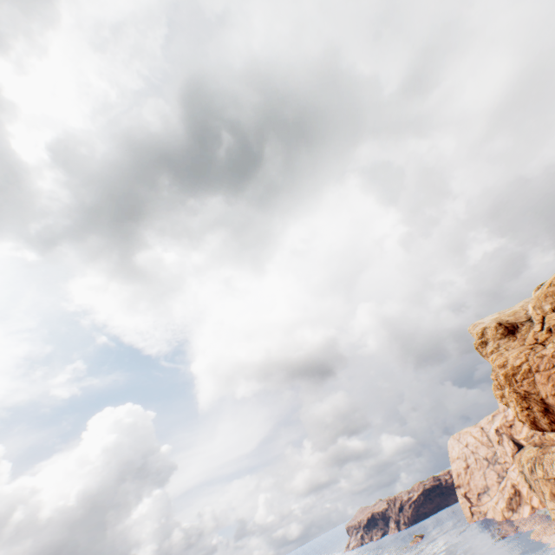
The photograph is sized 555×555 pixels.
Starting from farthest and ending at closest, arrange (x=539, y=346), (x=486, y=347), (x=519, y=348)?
(x=486, y=347), (x=519, y=348), (x=539, y=346)

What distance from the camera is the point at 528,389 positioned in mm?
45812

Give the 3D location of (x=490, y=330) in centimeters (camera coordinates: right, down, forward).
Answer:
(4622, 1158, 6025)

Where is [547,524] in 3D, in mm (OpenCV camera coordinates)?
(76962, 70292, 79062)

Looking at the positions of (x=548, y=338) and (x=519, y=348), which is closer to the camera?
(x=548, y=338)

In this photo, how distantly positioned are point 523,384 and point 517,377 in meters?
1.25

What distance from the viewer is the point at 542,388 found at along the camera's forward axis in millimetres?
44000

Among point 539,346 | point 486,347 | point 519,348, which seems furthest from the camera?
point 486,347

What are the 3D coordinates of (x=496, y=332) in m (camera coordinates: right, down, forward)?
(46.46, 11.68, 58.88)

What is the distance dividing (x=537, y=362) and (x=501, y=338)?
13.1m

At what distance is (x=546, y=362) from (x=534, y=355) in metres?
2.01

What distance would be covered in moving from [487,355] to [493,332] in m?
5.28

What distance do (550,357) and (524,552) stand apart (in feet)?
221

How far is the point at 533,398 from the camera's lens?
4550 cm

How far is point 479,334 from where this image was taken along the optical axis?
62125 millimetres

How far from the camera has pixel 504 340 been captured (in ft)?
189

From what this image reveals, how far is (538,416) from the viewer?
46156mm

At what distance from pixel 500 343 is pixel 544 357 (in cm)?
1345

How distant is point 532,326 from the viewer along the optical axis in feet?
180

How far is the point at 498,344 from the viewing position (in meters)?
57.9

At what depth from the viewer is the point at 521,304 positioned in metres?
62.5
